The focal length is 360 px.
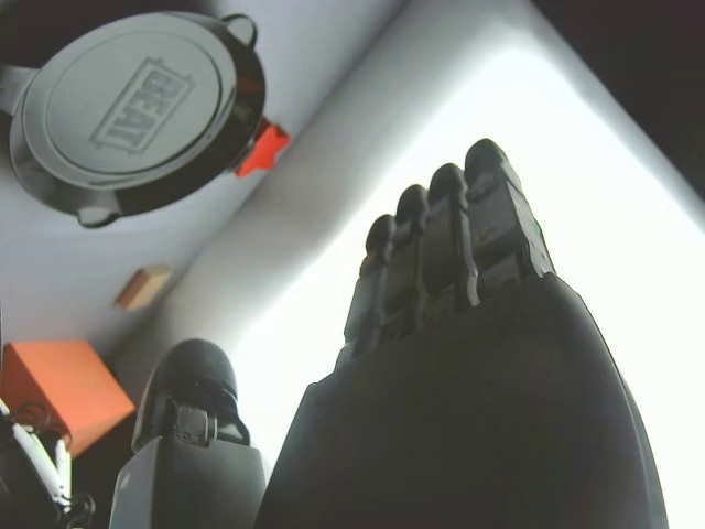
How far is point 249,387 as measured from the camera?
17.85 inches

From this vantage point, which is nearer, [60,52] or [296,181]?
[60,52]

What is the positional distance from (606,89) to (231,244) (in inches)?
15.40

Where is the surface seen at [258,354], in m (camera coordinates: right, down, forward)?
(-0.144, 0.089, 0.439)

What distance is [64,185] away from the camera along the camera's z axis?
8.33 inches

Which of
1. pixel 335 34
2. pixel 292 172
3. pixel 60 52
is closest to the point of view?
pixel 60 52

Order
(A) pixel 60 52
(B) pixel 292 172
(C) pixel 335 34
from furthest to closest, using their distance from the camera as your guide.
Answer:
(B) pixel 292 172 → (C) pixel 335 34 → (A) pixel 60 52

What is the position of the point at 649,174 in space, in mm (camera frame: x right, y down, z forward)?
(230, -90, 304)

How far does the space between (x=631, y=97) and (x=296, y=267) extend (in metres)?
0.364

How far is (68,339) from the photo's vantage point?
37.2 cm

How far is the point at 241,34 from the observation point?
0.657 feet

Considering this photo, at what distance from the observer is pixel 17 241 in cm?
23.2

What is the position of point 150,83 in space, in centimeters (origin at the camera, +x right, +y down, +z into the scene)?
(-13.0, -11.3, 20.6)

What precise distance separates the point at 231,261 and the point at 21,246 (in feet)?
0.627

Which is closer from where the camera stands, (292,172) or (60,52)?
(60,52)

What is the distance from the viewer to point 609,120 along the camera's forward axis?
0.995 ft

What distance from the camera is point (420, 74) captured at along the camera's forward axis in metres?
0.324

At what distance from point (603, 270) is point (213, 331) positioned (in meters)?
0.429

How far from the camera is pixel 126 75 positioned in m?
0.192

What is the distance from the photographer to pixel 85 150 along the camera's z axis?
21.1 cm

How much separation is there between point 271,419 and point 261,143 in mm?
330

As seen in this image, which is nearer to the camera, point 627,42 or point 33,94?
point 33,94

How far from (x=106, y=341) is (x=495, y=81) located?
50.2cm
